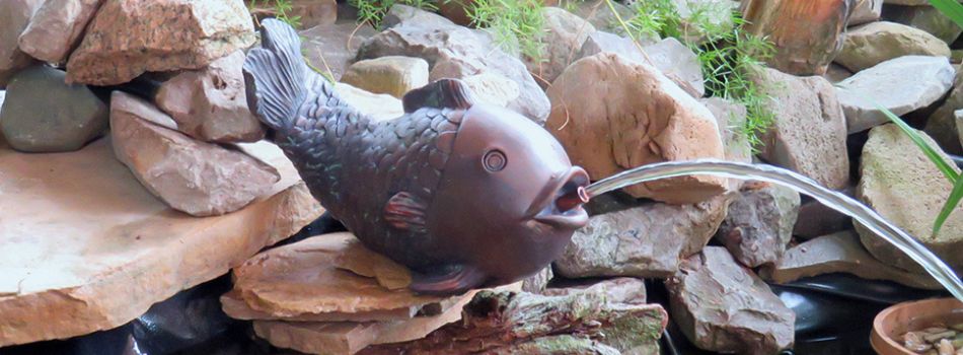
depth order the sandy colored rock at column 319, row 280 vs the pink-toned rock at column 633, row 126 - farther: the pink-toned rock
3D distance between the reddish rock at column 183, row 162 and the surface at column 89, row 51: 0.4 ft
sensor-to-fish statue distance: 4.1 ft
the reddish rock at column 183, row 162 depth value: 4.4 ft
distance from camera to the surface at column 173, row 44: 4.3 ft
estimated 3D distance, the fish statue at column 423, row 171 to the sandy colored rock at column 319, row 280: 0.5 ft
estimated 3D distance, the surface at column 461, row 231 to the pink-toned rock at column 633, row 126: 1.9 ft
